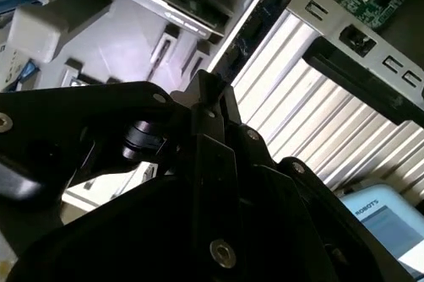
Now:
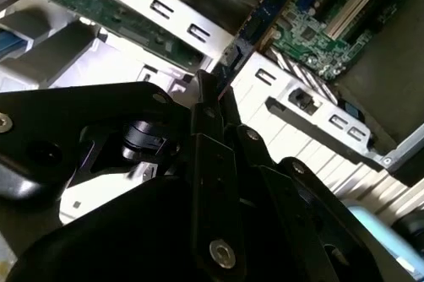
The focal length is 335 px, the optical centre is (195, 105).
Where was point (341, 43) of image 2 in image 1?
[372, 6]
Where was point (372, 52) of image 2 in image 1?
[406, 15]
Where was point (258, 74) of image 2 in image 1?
[307, 8]
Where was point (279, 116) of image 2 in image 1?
[318, 69]
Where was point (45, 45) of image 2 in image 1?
[63, 0]
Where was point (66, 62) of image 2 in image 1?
[85, 18]
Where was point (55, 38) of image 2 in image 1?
out of view
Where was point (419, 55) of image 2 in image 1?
out of view
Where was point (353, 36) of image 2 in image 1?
out of view
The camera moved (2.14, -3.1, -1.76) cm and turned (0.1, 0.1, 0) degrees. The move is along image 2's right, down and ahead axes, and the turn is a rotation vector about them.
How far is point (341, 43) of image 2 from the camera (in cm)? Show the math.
In image 1: (372, 6)
Lens distortion: small
With the camera's turn undone = (372, 6) rotated by (-0.1, -0.1, 0) degrees = (371, 7)
Parallax in y = 7 - 43 = -36 px
Pixels from centre = 7 - 105 = -98 px
Depth = (focal length * move down - pixels from centre * move ahead) / parallax = (335 * (-3.1) - (-98) * (-1.76)) / (-36) = (-1038.5 - 172.48) / (-36) = -1210.98 / (-36) = 33.6 cm
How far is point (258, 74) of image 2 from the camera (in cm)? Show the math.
In image 1: (307, 8)
Lens distortion: small
With the camera's turn undone = (307, 8) rotated by (-0.1, -0.1, 0) degrees = (306, 9)
Parallax in y = 9 - 74 = -65 px
Pixels from centre = 9 - 105 = -96 px
Depth = (focal length * move down - pixels from centre * move ahead) / parallax = (335 * (-3.1) - (-96) * (-1.76)) / (-65) = (-1038.5 - 168.96) / (-65) = -1207.46 / (-65) = 18.6 cm
